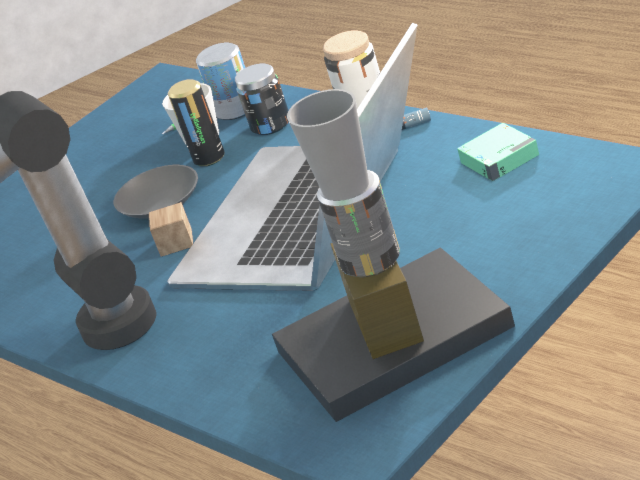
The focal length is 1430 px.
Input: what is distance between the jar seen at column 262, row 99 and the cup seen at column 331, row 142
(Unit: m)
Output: 0.71
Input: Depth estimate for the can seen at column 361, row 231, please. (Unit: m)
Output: 1.64
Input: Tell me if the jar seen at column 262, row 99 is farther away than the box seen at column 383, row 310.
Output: Yes
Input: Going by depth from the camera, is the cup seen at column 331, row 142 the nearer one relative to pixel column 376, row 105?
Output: Yes
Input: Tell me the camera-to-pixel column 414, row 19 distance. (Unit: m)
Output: 4.59
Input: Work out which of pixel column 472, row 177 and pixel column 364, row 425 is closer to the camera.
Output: pixel column 364, row 425
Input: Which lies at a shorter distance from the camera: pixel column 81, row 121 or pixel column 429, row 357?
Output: pixel column 429, row 357
